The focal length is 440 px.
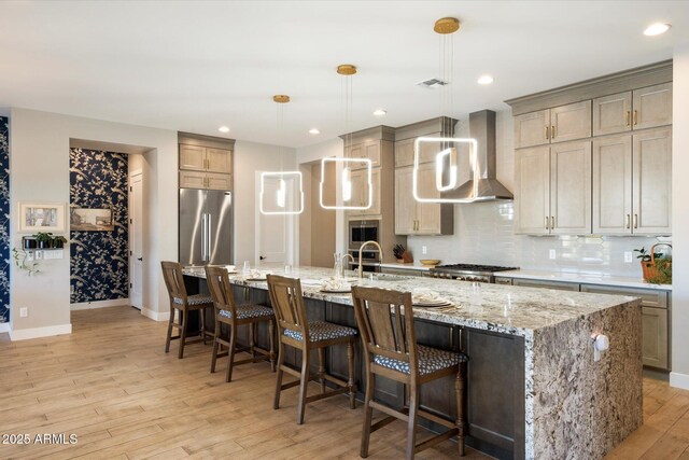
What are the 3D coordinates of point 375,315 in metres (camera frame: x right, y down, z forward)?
(0.17, 0.46, 2.39)

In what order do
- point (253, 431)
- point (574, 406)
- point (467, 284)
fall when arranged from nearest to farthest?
point (574, 406), point (253, 431), point (467, 284)

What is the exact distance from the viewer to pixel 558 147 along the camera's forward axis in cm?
457

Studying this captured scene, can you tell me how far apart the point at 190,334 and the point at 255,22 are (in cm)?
363

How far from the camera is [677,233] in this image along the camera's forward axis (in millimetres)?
3549

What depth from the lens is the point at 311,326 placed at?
3.24 meters

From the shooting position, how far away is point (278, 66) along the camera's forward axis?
156 inches

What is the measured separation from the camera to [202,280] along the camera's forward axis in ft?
17.2

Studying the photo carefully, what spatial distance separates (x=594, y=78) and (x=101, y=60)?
4515mm

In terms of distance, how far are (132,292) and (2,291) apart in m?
2.04

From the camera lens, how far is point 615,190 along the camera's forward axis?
416 cm

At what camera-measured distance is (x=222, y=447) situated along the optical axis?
2.62m

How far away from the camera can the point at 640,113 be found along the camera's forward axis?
4000 millimetres

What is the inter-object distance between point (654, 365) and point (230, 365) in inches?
143

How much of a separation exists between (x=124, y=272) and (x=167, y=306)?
72.9 inches

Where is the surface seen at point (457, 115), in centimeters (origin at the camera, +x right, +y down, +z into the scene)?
(144, -146, 563)

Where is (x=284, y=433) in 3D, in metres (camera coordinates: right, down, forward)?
(-0.38, 1.29, 2.80)

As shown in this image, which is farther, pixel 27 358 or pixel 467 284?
pixel 27 358

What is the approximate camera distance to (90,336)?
5.41m

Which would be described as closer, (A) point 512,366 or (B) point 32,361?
(A) point 512,366

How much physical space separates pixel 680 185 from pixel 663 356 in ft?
4.70

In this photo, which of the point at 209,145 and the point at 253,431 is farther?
the point at 209,145

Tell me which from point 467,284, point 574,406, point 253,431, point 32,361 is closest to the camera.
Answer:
point 574,406
